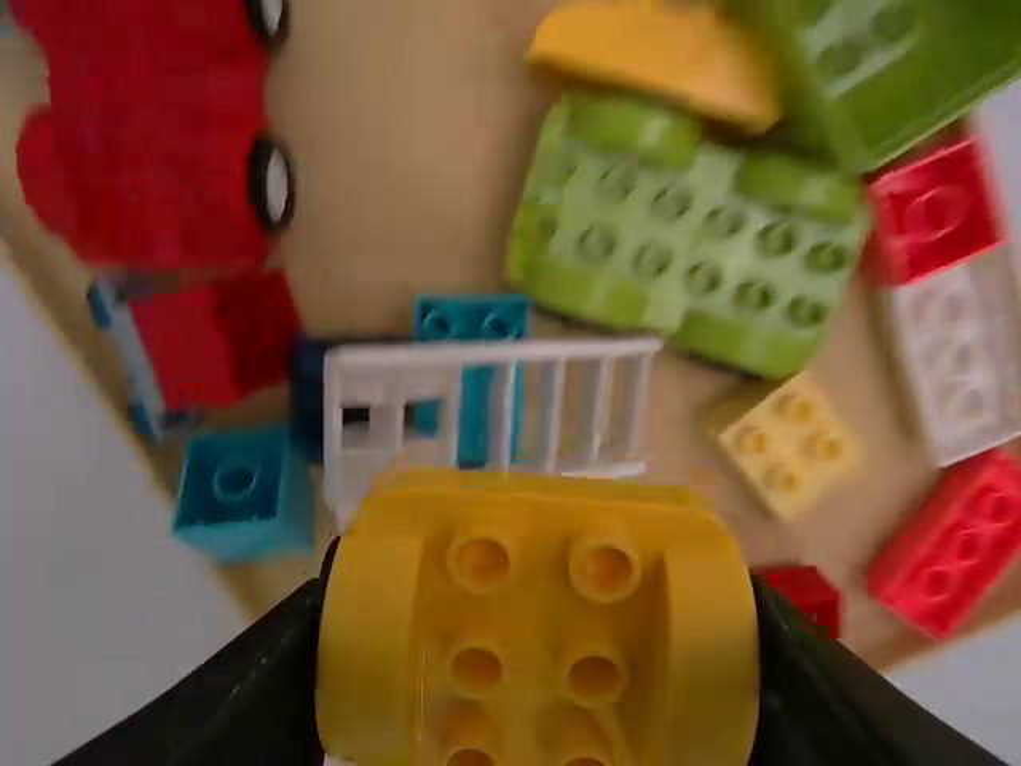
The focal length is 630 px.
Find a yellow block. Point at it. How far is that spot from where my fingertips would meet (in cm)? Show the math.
Where the fingertips would meet: pixel (527, 615), depth ≈ 9.5 cm
Yellow block: pixel (519, 621), depth ≈ 8.5 cm
Ahead = object depth - fingertip depth = 8.5 - 9.5 = -1.0 cm
Right of the fingertips ≈ -0.1 cm
Down from the fingertips ≈ -0.3 cm
Straight-line distance = √(ahead² + right² + down²) = √((-1.0)² + (-0.1)² + (-0.3)²) = 1.0 cm
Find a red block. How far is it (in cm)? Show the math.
Position in the image: (937, 216)
Edges: (905, 166), (946, 267)
Size in the image = √((946 - 905)² + (267 - 166)²) = 109 px
Actual size ≈ 3.2 cm
Distance = focal length × actual size / size in the image = 630 × 3.2 / 109 = 18.5 cm
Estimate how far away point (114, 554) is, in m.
0.219
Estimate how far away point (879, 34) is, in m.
0.162
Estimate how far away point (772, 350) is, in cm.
18.3
